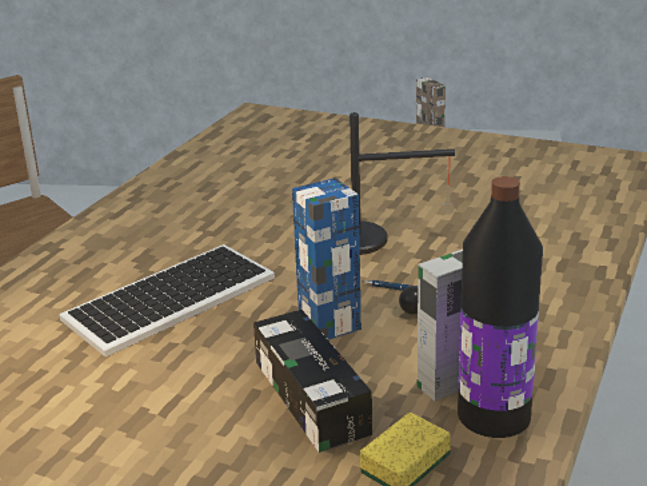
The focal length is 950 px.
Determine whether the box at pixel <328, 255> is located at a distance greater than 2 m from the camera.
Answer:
no
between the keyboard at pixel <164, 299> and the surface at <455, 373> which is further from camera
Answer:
the keyboard at pixel <164, 299>
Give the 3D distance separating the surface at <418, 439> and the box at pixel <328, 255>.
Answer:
around 0.29 m
